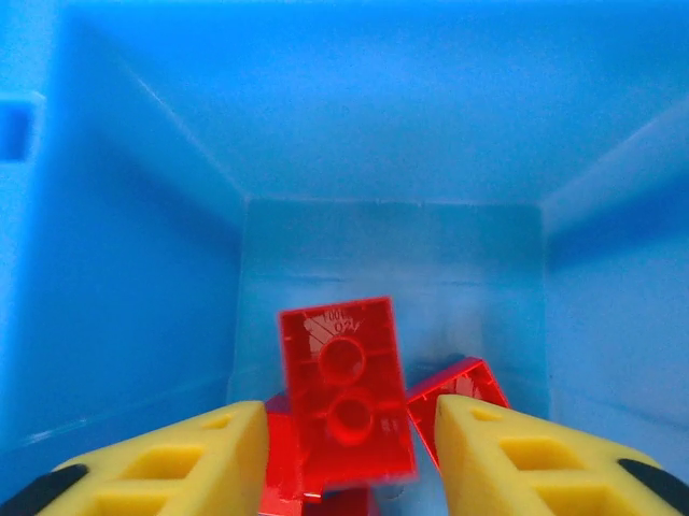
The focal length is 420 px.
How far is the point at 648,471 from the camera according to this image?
0.059 metres

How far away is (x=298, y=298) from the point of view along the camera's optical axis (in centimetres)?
17.2

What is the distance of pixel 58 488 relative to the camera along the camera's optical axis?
5.8cm

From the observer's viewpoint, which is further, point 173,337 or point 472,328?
point 472,328

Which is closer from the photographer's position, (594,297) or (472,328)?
(594,297)

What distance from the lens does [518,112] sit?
0.101 metres

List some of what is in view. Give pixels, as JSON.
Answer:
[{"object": "red brick", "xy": [345, 387]}]

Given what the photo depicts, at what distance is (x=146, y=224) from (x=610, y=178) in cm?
12.9

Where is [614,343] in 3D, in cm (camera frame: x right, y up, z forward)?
(7.6, -2.4, 11.8)

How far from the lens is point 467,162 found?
0.430 feet

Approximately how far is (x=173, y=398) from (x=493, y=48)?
0.126 meters

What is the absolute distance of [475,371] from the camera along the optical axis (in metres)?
0.144

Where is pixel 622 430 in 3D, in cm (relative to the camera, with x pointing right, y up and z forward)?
(7.5, -4.7, 11.3)

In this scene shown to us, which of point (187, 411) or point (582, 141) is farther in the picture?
point (187, 411)

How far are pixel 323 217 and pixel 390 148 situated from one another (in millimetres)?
58

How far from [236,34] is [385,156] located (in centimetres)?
6.1

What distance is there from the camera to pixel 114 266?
0.319 ft

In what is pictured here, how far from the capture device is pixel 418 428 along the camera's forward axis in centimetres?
14.1
